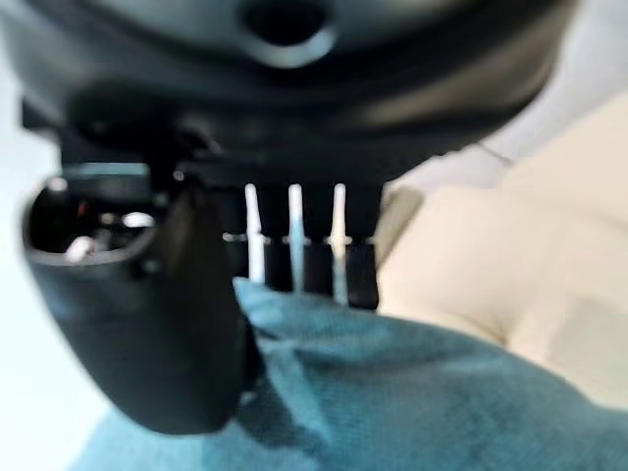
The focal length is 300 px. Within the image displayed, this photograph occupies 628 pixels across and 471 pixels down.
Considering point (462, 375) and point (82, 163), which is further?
point (462, 375)

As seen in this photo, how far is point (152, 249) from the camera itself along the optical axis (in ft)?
0.201

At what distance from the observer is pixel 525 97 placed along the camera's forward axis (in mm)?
64

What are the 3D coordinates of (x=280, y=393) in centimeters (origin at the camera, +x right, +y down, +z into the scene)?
(-1.1, 5.0, 9.9)

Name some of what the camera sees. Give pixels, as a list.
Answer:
- cloth (392, 402)

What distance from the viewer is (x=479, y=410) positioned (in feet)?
0.324

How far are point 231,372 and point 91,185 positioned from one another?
6.2 cm

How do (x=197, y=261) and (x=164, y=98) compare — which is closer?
(x=164, y=98)

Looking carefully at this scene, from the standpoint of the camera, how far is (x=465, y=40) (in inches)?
1.84

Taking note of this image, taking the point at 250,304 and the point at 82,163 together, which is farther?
the point at 250,304

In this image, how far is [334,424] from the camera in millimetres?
95

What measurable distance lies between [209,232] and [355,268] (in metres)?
0.077

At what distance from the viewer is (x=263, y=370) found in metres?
0.102

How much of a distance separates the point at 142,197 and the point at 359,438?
0.310 ft

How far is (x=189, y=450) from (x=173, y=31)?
109 millimetres

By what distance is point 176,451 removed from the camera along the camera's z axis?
9.2 centimetres

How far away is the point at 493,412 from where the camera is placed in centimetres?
9.8

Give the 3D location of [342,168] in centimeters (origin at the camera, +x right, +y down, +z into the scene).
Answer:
(0.8, -2.1, 7.8)
